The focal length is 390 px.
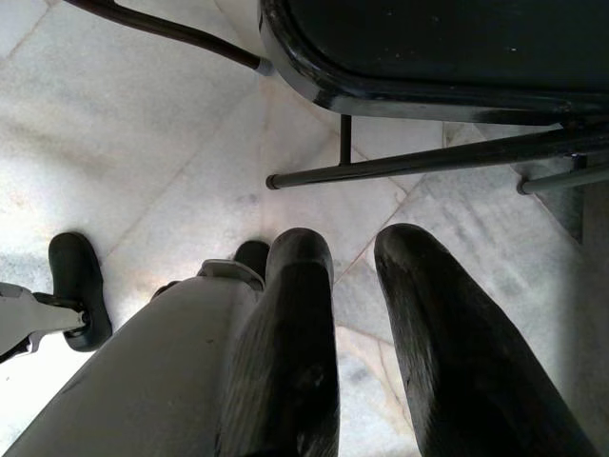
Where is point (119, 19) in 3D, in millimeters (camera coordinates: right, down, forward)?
(-229, -253, 472)

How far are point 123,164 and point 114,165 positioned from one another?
14mm

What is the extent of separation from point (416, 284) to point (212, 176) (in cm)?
57.8

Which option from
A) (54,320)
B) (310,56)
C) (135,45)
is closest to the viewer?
(310,56)

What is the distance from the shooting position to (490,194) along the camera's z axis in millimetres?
646

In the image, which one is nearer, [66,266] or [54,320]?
[54,320]

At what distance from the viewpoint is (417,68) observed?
0.217 meters

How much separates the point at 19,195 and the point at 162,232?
0.233 meters

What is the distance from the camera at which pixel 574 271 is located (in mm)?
677

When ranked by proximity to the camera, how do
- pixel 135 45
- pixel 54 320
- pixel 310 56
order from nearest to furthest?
pixel 310 56
pixel 54 320
pixel 135 45

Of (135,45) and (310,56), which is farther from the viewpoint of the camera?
(135,45)

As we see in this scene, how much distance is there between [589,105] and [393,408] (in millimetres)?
575

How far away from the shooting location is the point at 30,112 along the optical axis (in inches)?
23.72

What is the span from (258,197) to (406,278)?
55.7cm

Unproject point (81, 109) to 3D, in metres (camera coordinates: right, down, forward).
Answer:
(-0.353, -0.183, 0.605)

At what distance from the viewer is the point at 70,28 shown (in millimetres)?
595

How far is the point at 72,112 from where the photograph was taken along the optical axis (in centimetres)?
60.4

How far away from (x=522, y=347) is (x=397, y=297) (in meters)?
0.027

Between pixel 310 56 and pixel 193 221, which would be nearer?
pixel 310 56

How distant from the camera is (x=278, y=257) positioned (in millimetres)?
89

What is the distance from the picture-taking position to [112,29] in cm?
59.7

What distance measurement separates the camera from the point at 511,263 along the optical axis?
65.6 centimetres

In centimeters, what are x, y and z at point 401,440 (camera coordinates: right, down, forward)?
(16.5, 37.0, 65.7)
